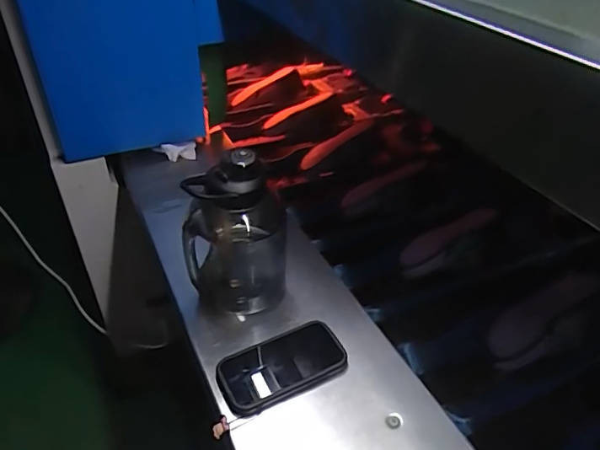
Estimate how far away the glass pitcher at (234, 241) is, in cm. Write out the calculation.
Opposite edges: (237, 148), (242, 315)
Actual span ≈ 22.3 cm
Span in pixels = sqrt((242 - 237)^2 + (315 - 148)^2) = 167 px
Focal length ≈ 480 px
Depth = focal length * actual span / span in pixels = 480 * 22.3 / 167 = 64.1 cm
